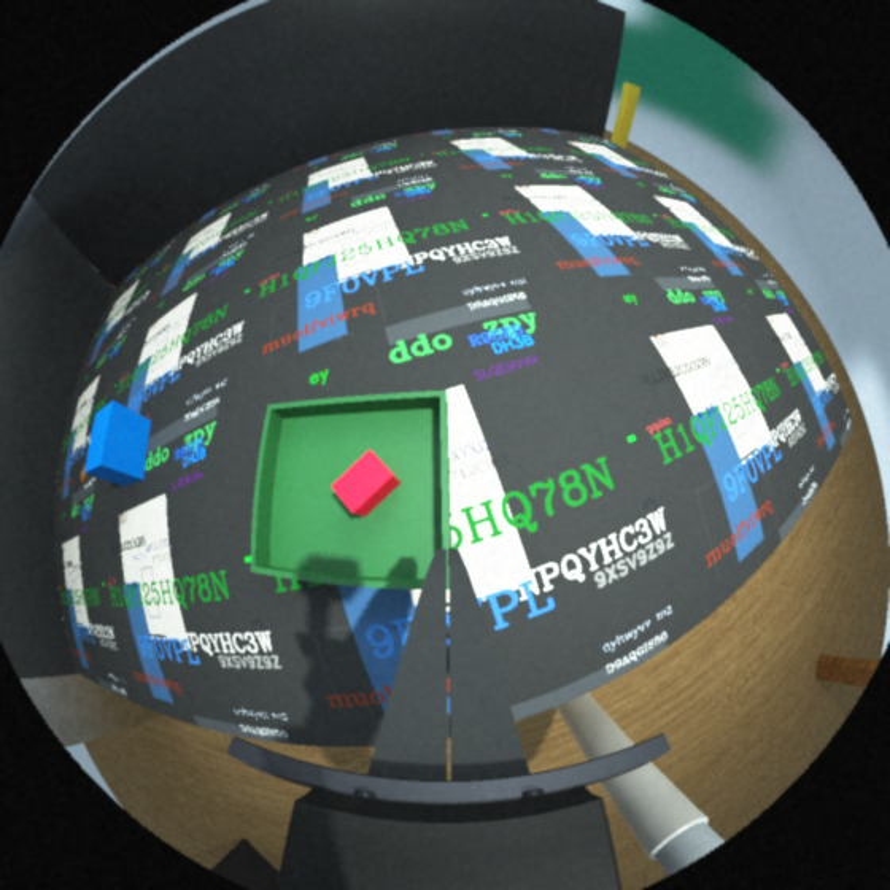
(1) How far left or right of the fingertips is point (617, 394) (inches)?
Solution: right by 5.9in
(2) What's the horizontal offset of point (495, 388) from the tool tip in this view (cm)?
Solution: right by 3.9cm
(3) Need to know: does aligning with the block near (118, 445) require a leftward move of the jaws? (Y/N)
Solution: Y
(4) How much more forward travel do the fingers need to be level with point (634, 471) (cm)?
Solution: 8.8cm
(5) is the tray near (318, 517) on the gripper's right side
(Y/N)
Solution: N
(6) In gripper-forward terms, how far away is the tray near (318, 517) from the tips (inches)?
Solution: 3.1in
